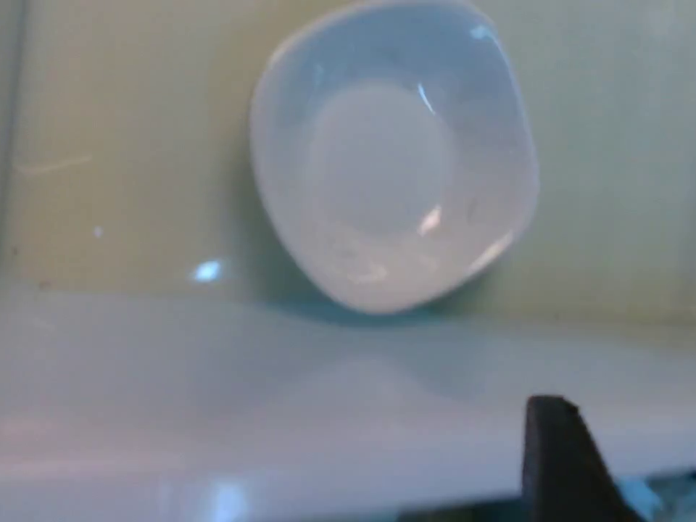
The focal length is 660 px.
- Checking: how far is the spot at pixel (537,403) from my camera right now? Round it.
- Approx. 10cm.
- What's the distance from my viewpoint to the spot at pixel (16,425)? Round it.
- Approx. 15cm.
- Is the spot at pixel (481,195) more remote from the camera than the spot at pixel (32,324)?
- Yes.
